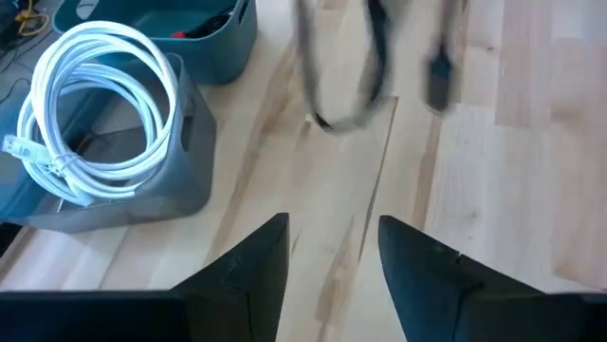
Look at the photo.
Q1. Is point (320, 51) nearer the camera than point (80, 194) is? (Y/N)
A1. N

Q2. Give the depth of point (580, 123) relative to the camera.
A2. 256 mm

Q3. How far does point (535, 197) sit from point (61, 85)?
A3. 414 mm

